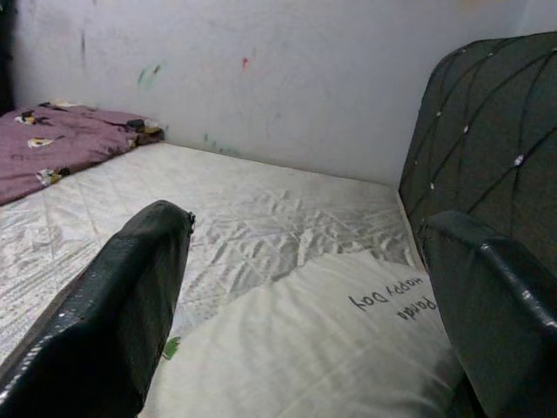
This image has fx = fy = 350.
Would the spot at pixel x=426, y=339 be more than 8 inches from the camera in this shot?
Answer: Yes.
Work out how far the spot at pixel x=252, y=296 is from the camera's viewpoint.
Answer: ~20.1 inches.
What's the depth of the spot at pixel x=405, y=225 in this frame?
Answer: ~43.8 inches.
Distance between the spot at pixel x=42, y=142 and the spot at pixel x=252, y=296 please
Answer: ~47.2 inches.
